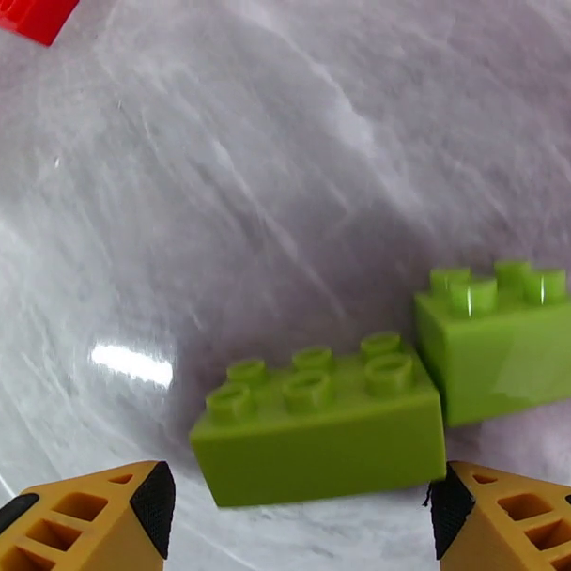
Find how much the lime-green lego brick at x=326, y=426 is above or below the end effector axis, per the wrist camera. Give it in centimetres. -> up: 3.3 cm
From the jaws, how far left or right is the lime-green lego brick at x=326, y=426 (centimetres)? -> right: 0.3 cm
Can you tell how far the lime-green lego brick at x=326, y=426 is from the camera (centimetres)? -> 6.6 cm
